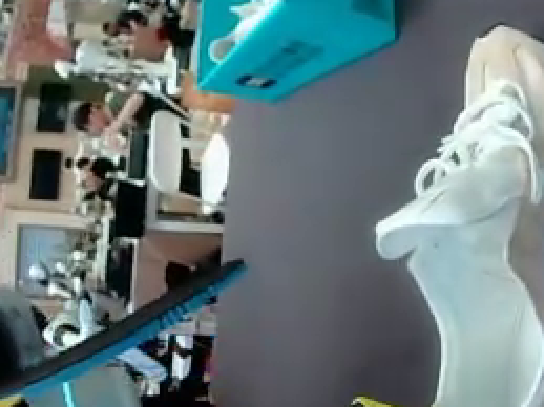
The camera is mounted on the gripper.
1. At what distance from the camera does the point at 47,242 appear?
606.7 cm
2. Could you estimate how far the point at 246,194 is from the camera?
87.8 cm
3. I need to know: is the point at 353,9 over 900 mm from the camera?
nope
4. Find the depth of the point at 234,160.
97.1 cm
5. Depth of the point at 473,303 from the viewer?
26.3 cm
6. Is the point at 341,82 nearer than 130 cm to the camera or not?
yep
